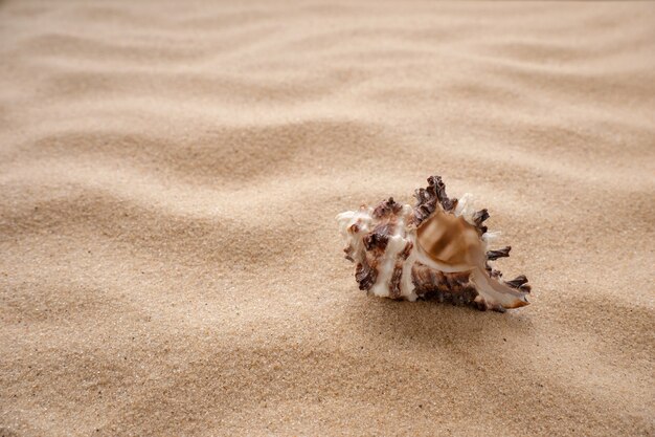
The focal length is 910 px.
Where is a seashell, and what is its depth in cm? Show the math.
Location: (430, 252)
Edges: (338, 220), (528, 285)
Apparent span = √((528 − 338)² + (285 − 220)²) = 201 px
Real span ≈ 7.6 cm
Distance = focal length × real span ÷ apparent span = 910 × 7.6 ÷ 201 = 34.4 cm
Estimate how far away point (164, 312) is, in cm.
36.8
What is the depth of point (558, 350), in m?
0.352
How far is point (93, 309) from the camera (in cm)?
37.0
